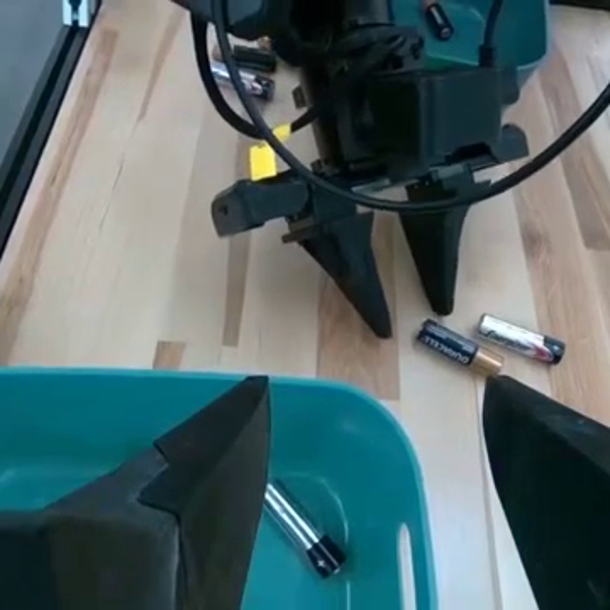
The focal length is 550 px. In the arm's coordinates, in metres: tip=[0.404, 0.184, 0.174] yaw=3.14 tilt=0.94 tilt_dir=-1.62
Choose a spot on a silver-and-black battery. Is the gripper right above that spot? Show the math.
Silver-and-black battery: pixel (312, 543)
Spot straight below the gripper: (325, 547)
Gap right in the image ≈ -0.005 m
Gap up in the image ≈ 0.002 m
Image right, in the arm's axes = (cos(yaw), sin(yaw)) = (cos(3.14), sin(3.14)) = (-1.000, 0.002)
Image up, in the arm's axes = (-sin(yaw), cos(yaw)) = (-0.002, -1.000)
Move = gap right * image right + gap up * image up = -0.005 * (-1.000, 0.002) + 0.002 * (-0.002, -1.000) = (0.005, -0.002) m
Goal = tip + move = (0.404, 0.184) + (0.005, -0.002) = (0.409, 0.182) m
Length of the move = sqrt(0.005^2 + (-0.002)^2) = 0.005 m
Lined up (within 0.02 m)? 0.005 < 0.02, so yes
